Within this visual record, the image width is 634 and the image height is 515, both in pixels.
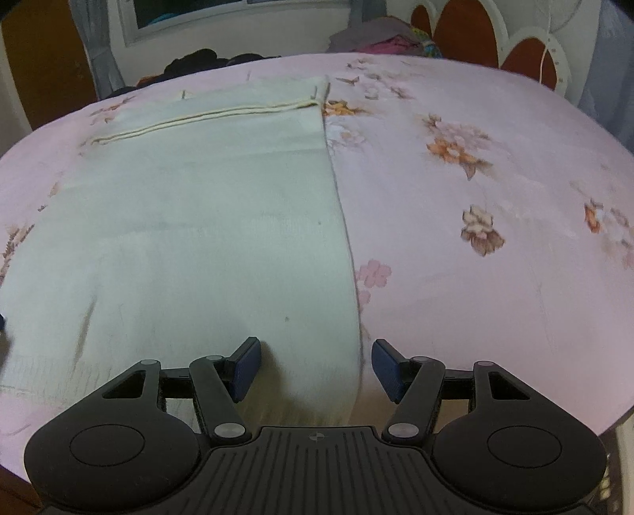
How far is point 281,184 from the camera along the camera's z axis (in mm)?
246

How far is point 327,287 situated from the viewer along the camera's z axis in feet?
0.593

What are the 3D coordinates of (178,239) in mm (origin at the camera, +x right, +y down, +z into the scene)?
(-105, -25, 208)

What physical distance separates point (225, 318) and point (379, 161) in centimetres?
20.6

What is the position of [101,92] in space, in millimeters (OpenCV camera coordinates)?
(-1496, -1251, 1350)

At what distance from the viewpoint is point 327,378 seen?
146 mm

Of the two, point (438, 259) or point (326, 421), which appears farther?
point (438, 259)

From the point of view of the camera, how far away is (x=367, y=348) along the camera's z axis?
15.6 cm

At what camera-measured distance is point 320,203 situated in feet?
0.750

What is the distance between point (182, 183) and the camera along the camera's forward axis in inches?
10.06

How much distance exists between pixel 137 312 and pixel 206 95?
431 millimetres

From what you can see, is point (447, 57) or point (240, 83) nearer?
point (240, 83)

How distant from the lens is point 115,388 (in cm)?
6.6

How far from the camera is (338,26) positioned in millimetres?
1486

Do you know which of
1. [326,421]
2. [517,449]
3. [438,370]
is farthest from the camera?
[326,421]

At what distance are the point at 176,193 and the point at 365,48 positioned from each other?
4.780 ft

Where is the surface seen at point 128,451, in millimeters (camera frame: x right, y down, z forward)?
(-37, 36, 42)

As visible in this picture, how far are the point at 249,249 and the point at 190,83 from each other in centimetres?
54.1

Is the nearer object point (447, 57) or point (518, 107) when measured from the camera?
point (518, 107)

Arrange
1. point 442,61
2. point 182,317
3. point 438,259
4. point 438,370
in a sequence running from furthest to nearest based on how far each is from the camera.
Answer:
point 442,61, point 438,259, point 182,317, point 438,370

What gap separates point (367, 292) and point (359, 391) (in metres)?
0.062

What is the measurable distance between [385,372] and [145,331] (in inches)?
5.63

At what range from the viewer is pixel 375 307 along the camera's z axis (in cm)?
17.2
